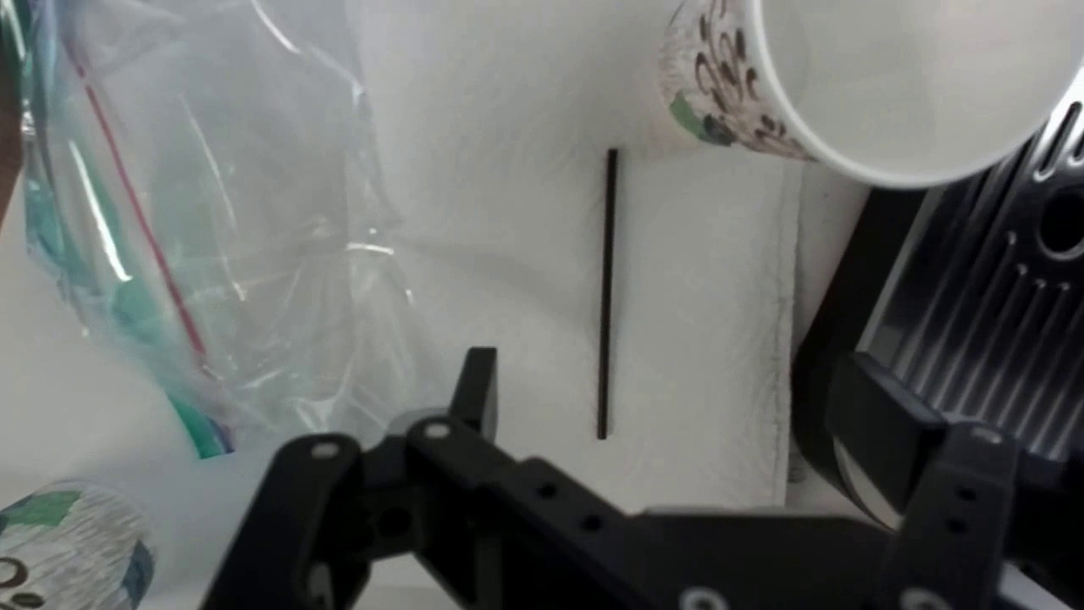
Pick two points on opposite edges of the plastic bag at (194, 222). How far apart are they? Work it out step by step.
True size: about 13.2 cm
Endpoints: (27, 233), (392, 210)
Size in pixels = sqrt((392 - 27)^2 + (233 - 210)^2) = 366 px
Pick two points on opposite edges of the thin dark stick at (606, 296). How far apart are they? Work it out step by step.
True size: about 12.3 cm
Endpoints: (602, 439), (612, 149)
Size in pixels = sqrt((612 - 602)^2 + (439 - 149)^2) = 290 px
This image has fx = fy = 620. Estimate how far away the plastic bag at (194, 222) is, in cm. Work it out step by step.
Depth = focal length * true size / size in pixels = 620 * 13.2 / 366 = 22.4 cm
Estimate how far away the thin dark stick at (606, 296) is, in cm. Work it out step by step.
Depth = focal length * true size / size in pixels = 620 * 12.3 / 290 = 26.3 cm
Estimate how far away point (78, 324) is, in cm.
23.8
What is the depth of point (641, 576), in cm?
7.2
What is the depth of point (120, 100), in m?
0.221
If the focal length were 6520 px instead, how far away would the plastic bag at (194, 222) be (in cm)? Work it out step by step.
Depth = focal length * true size / size in pixels = 6520 * 13.2 / 366 = 235.1 cm
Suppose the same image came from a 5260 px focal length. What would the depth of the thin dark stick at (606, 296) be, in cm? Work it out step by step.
Depth = focal length * true size / size in pixels = 5260 * 12.3 / 290 = 223.1 cm
